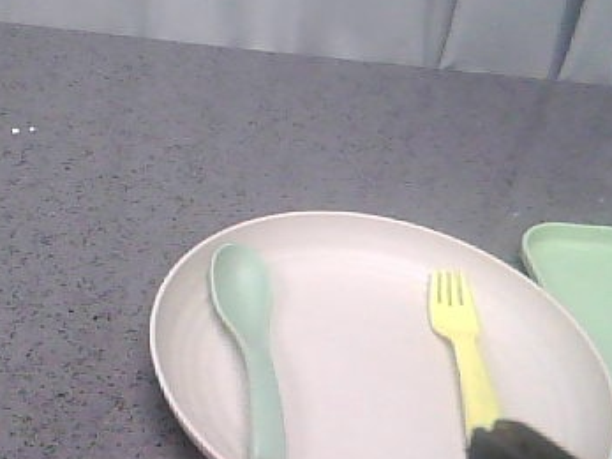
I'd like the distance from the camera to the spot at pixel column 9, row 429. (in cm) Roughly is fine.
The spot at pixel column 9, row 429 sits about 37 cm away.

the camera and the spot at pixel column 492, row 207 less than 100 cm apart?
Yes.

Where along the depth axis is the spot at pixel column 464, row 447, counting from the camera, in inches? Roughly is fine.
Estimated at 16 in.

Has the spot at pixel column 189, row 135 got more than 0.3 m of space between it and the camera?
Yes.

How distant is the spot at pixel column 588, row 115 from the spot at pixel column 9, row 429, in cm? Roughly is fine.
55 cm

